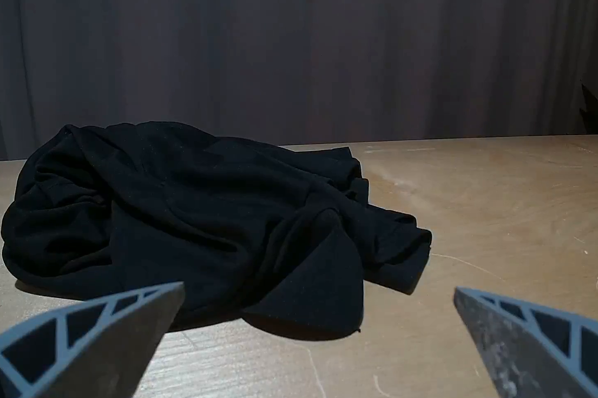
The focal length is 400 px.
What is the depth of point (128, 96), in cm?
94.3
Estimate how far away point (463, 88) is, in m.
1.167
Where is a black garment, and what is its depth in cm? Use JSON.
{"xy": [198, 217], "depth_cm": 22.7}
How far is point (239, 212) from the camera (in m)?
0.238
